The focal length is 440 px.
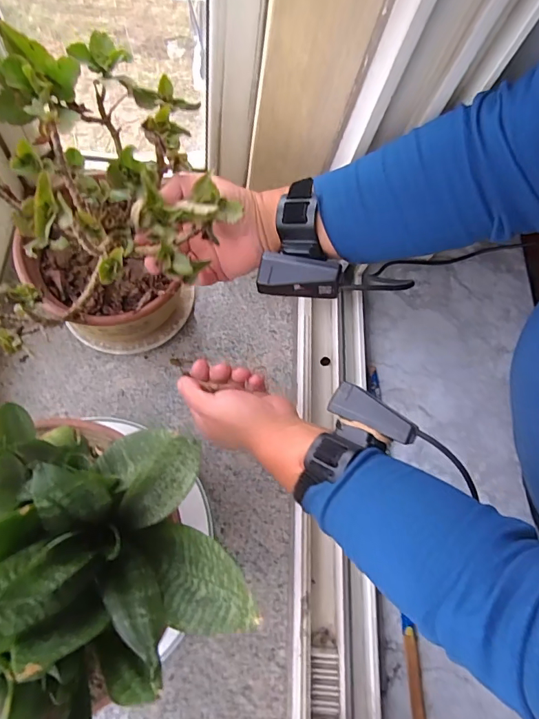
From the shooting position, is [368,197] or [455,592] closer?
[455,592]

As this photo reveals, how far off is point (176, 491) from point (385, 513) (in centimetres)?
13.8

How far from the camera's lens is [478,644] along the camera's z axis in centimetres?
25.0

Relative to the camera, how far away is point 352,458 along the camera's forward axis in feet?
1.121

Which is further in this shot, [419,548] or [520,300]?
[520,300]

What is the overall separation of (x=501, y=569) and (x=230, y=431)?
21.5 centimetres

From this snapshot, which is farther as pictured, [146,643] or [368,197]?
[368,197]

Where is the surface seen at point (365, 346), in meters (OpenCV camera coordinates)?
(0.125, -0.020, 0.592)

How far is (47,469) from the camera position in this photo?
0.811 ft

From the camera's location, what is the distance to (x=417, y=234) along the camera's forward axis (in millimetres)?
343

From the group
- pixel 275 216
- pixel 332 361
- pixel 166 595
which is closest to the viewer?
pixel 166 595

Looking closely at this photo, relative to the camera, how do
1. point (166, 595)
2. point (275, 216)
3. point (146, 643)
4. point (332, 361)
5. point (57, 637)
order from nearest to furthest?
point (57, 637), point (146, 643), point (166, 595), point (275, 216), point (332, 361)

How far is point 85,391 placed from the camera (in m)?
0.545

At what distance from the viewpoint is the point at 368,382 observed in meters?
0.574

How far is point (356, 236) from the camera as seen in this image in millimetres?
356

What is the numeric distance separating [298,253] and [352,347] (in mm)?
241

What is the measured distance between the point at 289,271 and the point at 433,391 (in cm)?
31.4

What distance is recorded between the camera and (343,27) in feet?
1.115

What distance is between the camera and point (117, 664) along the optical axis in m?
0.300

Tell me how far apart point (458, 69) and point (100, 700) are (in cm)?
52.7

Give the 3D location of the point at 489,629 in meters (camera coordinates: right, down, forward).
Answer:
(0.113, 0.139, 0.247)

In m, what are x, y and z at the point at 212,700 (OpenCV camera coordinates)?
(-0.060, 0.344, 0.468)

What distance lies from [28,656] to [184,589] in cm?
12.0
